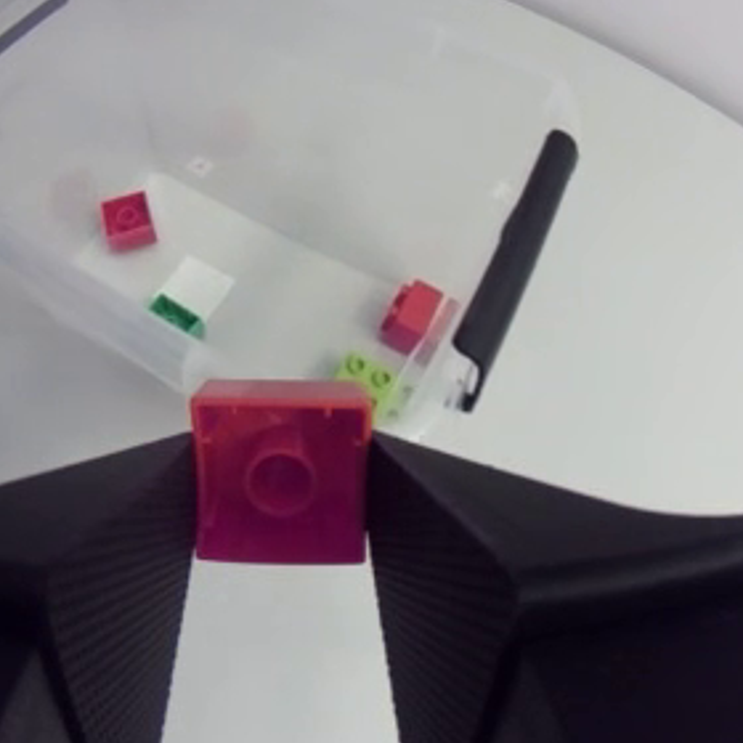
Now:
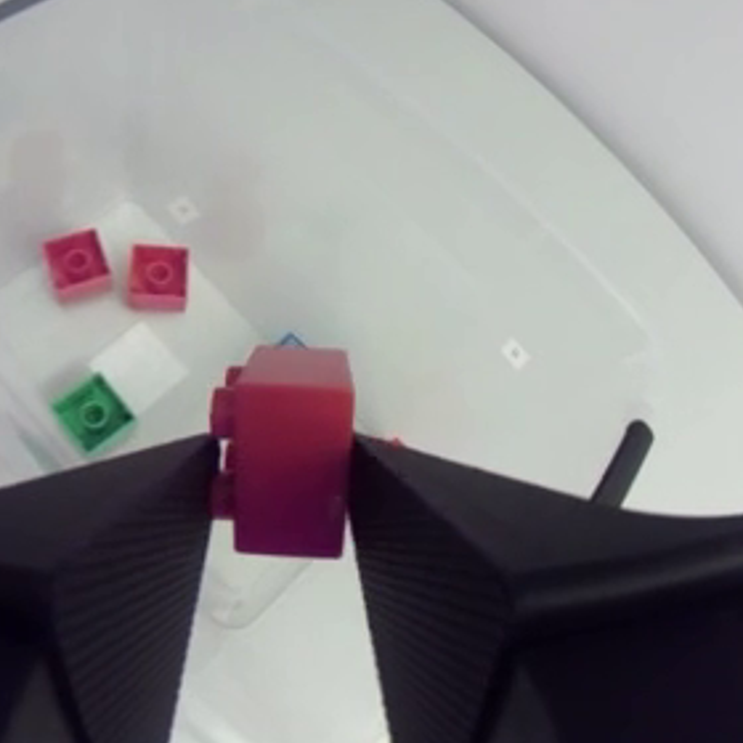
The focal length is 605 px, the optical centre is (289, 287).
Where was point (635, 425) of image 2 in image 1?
[556, 134]
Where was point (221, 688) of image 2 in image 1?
hidden
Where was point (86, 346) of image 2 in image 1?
[153, 279]
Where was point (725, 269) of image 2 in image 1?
[702, 92]
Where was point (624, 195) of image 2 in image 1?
[583, 55]
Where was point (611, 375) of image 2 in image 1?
[537, 119]
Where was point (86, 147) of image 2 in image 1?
[107, 131]
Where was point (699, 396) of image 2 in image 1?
[707, 201]
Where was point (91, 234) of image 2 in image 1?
[135, 195]
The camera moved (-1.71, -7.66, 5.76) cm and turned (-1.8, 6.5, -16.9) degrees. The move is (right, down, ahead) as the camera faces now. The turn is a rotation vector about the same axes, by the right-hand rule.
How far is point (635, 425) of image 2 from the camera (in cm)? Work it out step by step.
Match in image 1: (556, 134)
Lens distortion: too large to triangulate
Estimated depth: about 16.0 cm
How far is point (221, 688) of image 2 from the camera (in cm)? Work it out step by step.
Match in image 1: hidden, so can't triangulate
Estimated depth: about 25.2 cm
